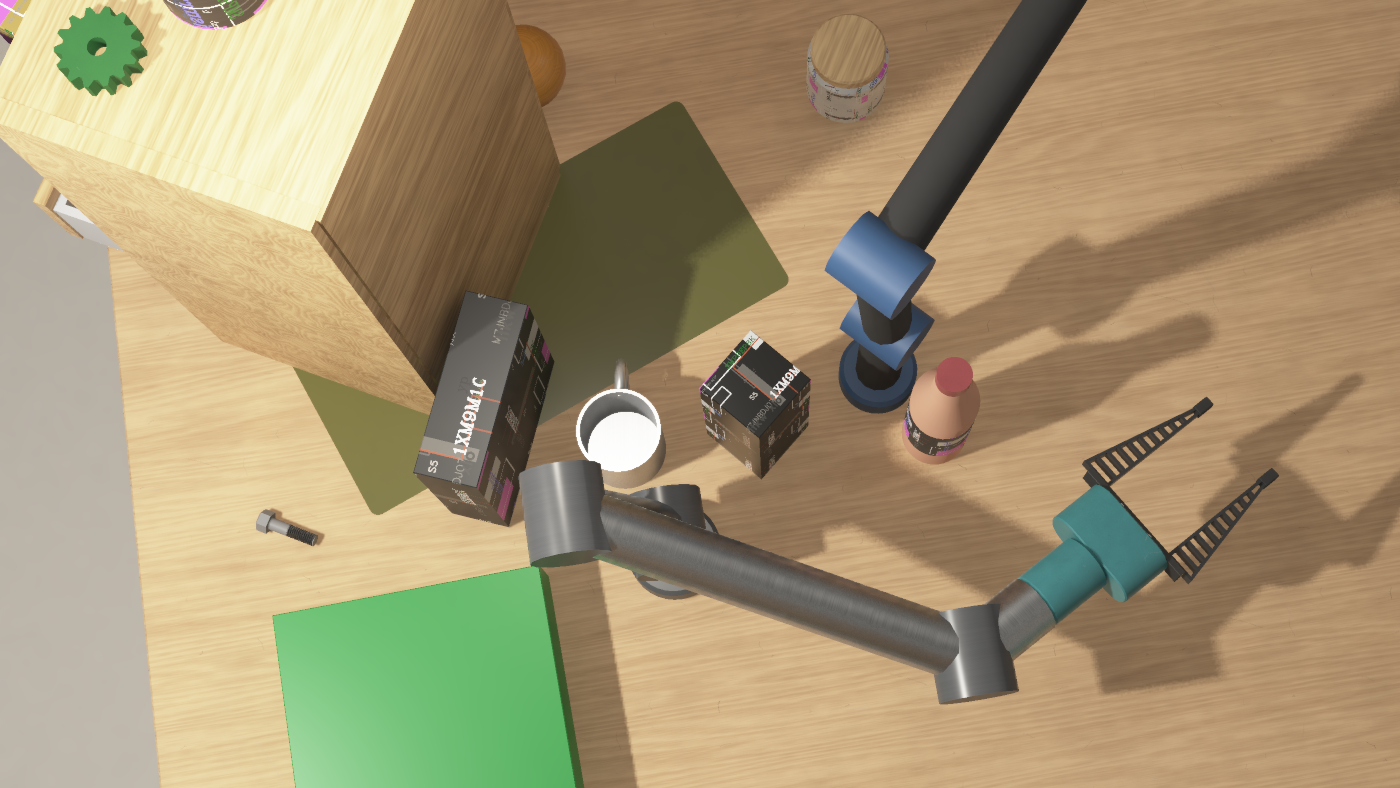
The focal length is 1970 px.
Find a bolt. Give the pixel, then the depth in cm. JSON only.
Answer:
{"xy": [283, 528], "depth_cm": 183.3}

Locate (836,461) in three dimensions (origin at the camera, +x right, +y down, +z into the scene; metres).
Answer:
(0.128, 0.063, 1.841)

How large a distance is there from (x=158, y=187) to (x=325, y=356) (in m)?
0.44

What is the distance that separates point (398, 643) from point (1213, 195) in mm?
875

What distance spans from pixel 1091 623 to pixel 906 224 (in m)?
0.55

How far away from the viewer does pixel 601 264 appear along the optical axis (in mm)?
1895

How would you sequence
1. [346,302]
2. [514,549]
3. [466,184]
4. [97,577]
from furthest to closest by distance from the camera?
1. [97,577]
2. [514,549]
3. [466,184]
4. [346,302]

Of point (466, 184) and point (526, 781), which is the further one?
point (526, 781)

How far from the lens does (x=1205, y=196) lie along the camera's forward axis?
74.24 inches

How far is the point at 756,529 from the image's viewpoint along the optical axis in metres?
1.83

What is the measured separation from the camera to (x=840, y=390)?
6.092 feet

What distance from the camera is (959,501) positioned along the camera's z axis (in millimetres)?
1828

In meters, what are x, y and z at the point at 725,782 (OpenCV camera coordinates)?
(0.023, 0.351, 1.778)

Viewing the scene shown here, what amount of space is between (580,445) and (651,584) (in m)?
0.14

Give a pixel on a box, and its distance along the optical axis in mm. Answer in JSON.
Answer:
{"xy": [756, 404], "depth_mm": 1665}

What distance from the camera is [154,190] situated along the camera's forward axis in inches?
52.77

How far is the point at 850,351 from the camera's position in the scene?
1.83m

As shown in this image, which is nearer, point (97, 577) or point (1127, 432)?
point (1127, 432)

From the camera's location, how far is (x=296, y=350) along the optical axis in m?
1.78
